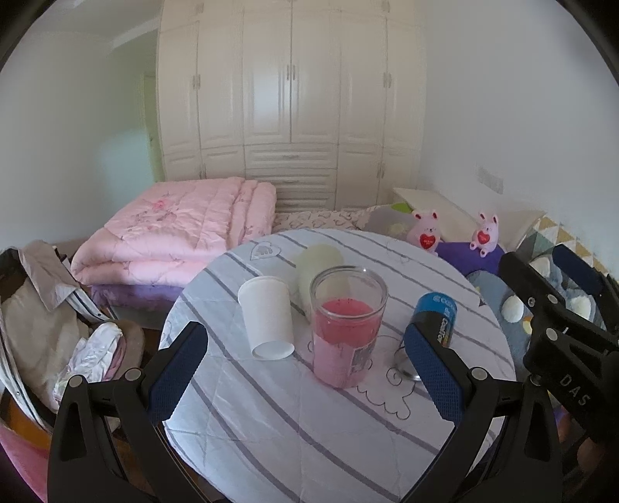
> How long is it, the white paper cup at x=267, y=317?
Approximately 11.0cm.
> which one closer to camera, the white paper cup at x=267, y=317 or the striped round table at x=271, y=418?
Should be the striped round table.
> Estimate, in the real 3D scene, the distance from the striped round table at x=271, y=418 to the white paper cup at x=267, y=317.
Around 11.9cm, point to point.
